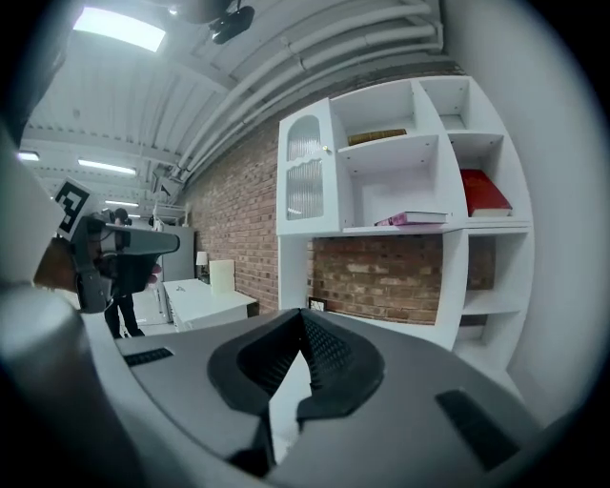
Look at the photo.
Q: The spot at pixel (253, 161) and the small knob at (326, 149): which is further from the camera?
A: spot at pixel (253, 161)
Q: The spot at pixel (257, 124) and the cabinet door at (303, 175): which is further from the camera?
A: spot at pixel (257, 124)
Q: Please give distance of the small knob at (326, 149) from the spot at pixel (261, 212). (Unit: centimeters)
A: 82.6
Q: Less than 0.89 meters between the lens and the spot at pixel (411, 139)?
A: Yes
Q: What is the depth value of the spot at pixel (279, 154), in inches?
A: 26.1
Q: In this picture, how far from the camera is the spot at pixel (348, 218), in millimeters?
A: 592
